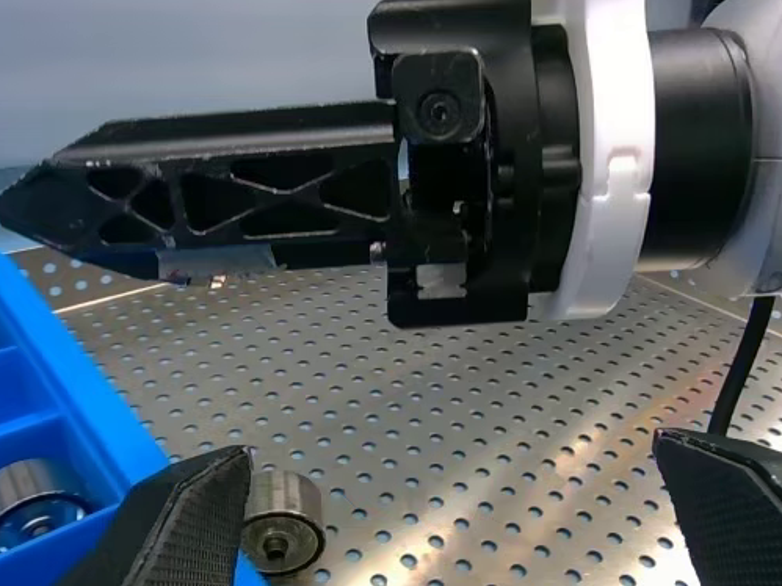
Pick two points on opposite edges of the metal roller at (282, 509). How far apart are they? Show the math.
True size: about 4.0 cm
Opposite edges: (282, 472), (282, 574)
Apparent size = 574 - 472 = 102 px
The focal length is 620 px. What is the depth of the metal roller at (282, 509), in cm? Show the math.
Distance = focal length * true size / apparent size = 620 * 4.0 / 102 = 24.3 cm
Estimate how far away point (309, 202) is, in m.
0.099
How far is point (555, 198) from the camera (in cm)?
10.0
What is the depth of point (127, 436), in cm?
19.4
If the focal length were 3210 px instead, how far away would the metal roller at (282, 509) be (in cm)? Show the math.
Distance = focal length * true size / apparent size = 3210 * 4.0 / 102 = 125.9 cm
